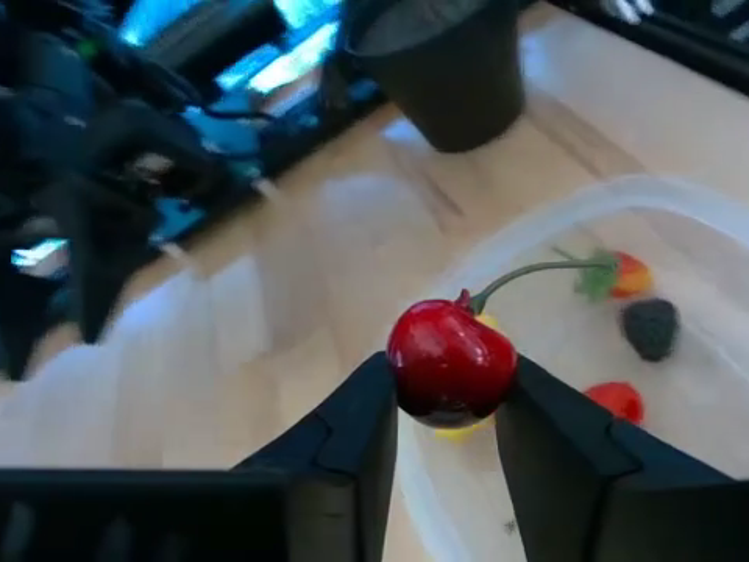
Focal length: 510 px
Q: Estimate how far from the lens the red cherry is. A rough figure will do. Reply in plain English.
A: Somewhere near 89 mm.
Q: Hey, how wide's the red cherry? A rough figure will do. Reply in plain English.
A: About 24 mm across.
